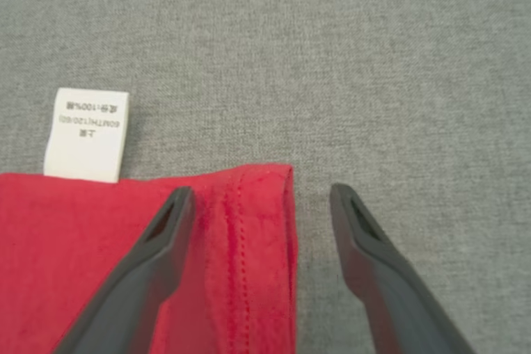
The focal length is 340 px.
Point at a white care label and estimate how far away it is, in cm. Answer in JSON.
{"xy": [86, 140], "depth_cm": 11.6}
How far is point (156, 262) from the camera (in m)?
0.080
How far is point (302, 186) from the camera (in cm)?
11.5
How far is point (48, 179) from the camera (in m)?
0.116
